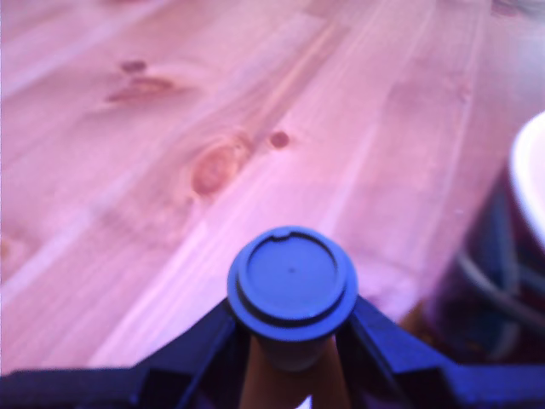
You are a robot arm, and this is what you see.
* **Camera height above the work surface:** 0.134 metres
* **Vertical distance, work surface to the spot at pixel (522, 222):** 0.076 metres
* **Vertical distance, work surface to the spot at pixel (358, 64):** 0.000 metres
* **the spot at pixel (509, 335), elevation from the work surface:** 0.053 metres
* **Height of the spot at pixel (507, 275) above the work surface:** 0.065 metres
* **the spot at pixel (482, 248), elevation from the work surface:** 0.060 metres
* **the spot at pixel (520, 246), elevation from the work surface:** 0.073 metres
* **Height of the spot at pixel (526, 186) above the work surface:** 0.079 metres
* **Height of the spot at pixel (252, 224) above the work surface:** 0.000 metres
